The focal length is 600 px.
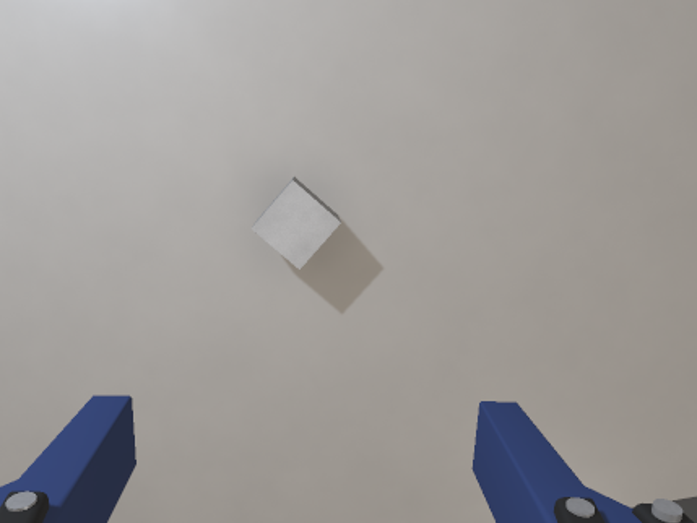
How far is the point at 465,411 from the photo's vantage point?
505mm

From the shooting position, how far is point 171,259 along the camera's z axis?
0.463 meters

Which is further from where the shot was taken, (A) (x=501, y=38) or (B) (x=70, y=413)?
(B) (x=70, y=413)

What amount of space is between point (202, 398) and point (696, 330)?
413 millimetres

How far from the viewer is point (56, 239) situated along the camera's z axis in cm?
45.4

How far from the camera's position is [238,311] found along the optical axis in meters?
0.474

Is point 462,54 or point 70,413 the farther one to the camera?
point 70,413

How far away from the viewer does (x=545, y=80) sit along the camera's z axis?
0.456m

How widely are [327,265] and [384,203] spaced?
0.066 m

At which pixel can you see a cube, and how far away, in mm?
(296, 223), 419 mm

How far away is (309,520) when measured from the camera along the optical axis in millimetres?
515

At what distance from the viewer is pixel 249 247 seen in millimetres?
465

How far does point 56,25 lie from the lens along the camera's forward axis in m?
0.425

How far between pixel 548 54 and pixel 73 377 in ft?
1.467

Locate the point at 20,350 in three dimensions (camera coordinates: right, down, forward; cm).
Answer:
(-26.4, 7.1, 46.9)

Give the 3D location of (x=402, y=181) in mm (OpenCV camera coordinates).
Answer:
(41, -62, 463)

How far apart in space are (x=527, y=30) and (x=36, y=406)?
484 millimetres
